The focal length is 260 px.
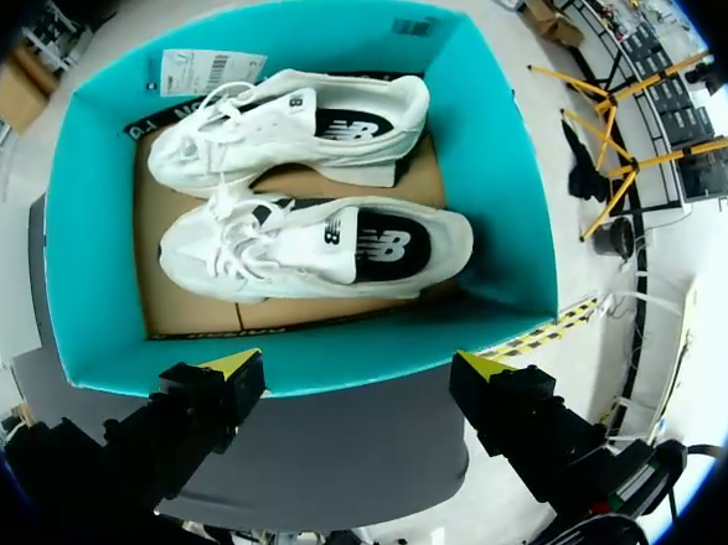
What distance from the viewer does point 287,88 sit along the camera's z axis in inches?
6.85

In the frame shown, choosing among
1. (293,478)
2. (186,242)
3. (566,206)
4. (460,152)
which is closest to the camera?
(186,242)

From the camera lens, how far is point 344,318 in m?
0.28

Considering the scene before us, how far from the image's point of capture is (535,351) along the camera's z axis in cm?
123.6

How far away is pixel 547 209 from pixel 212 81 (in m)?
0.33

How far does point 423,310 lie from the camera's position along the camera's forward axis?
10.09 inches

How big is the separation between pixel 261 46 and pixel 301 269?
0.21 meters

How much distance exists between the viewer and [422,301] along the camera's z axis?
11.26 inches

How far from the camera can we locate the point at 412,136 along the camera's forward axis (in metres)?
0.20

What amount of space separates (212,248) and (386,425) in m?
0.29

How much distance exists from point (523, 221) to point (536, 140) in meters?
1.59

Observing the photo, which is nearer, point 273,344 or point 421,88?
point 421,88

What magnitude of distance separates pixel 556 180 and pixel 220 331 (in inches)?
69.98

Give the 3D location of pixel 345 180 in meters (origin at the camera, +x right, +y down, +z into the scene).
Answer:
(-0.019, -0.096, 0.262)

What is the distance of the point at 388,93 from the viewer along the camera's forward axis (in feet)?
0.64

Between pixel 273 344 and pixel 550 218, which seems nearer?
pixel 550 218

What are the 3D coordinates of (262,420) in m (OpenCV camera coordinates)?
(-0.126, 0.188, 0.275)

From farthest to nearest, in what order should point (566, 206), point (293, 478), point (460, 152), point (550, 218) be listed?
1. point (566, 206)
2. point (293, 478)
3. point (460, 152)
4. point (550, 218)

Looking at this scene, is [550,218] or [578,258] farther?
[578,258]

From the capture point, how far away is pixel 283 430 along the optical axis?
279 millimetres

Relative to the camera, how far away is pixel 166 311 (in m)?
0.25

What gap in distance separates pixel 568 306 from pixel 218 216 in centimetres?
179.1

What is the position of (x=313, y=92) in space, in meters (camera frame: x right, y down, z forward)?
(-0.042, -0.148, 0.177)
